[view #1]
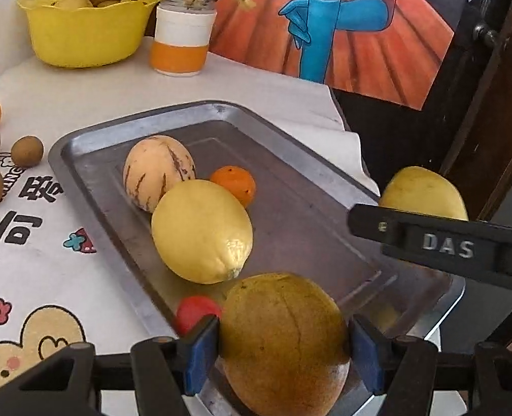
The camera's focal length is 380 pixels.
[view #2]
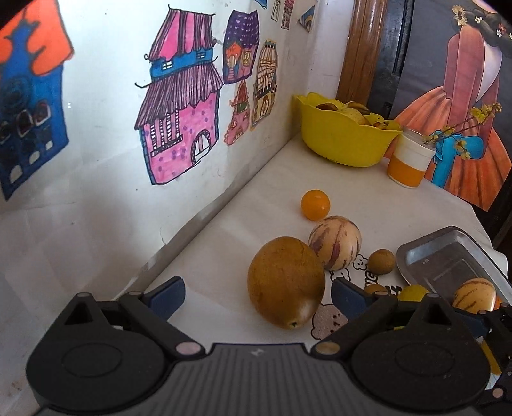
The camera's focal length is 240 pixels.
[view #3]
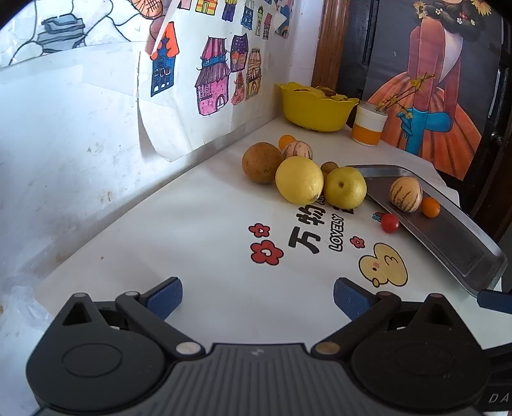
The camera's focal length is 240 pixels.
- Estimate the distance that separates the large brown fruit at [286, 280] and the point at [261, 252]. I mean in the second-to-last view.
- 2.7 centimetres.
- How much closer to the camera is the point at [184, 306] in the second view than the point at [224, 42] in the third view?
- 10.3 centimetres.
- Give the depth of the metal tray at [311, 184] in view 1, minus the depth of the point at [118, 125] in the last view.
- 14.8 centimetres.
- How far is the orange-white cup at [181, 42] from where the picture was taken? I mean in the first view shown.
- 45.8 centimetres.
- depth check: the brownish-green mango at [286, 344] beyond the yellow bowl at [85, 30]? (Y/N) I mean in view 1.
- N.
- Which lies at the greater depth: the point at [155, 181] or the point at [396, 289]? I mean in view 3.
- The point at [155, 181].
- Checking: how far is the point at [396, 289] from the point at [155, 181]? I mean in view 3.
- 27.8 centimetres.
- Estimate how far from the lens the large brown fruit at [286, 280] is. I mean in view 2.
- 14.1 centimetres.
